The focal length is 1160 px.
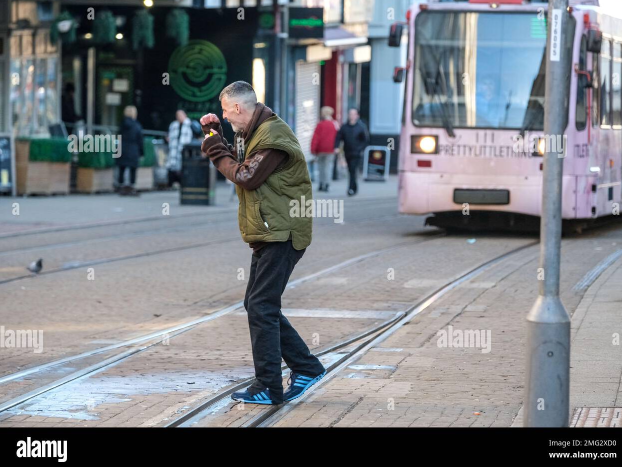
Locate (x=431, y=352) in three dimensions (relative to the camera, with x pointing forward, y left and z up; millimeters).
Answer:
(8239, -861, -845)

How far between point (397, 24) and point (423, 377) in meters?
9.51

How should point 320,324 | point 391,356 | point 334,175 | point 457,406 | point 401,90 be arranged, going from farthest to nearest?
point 401,90, point 334,175, point 320,324, point 391,356, point 457,406

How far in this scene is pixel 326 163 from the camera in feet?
92.4

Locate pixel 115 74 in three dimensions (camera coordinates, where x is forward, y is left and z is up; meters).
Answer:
(30.01, 5.08, 4.11)

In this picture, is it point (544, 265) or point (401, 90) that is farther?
point (401, 90)

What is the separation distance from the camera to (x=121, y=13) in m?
28.5

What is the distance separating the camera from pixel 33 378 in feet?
24.6

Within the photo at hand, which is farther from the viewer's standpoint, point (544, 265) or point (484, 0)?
point (484, 0)

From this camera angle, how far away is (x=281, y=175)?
21.0ft

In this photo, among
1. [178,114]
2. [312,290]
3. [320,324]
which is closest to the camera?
[320,324]

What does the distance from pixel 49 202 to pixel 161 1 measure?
7103 millimetres

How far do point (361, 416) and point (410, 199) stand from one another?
392 inches

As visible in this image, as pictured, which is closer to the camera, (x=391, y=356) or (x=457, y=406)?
(x=457, y=406)

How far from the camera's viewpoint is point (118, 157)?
24.0 meters

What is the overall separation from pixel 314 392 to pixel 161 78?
938 inches

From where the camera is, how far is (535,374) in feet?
17.9

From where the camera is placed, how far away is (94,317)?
9978 millimetres

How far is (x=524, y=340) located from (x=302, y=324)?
1.91 metres

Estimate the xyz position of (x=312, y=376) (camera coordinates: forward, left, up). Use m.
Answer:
(6.82, -0.01, -0.84)

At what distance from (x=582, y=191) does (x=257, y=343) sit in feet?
33.5

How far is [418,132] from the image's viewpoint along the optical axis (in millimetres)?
16086

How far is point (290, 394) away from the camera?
672 centimetres
